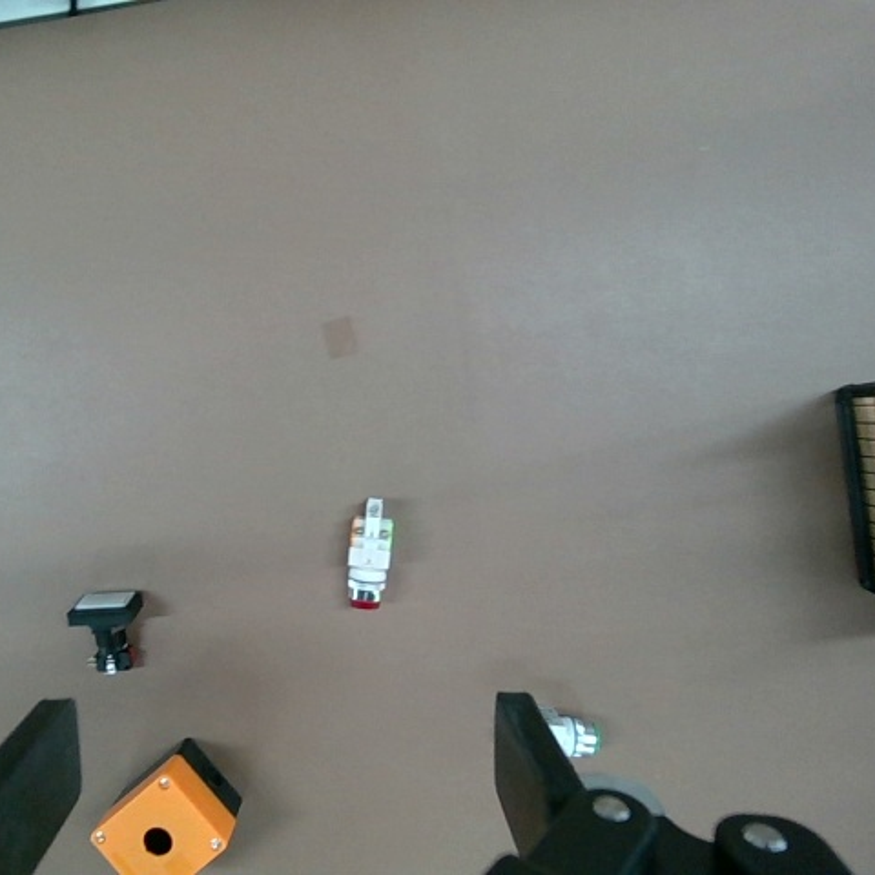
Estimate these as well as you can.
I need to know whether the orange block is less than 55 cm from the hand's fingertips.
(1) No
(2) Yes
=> (2)
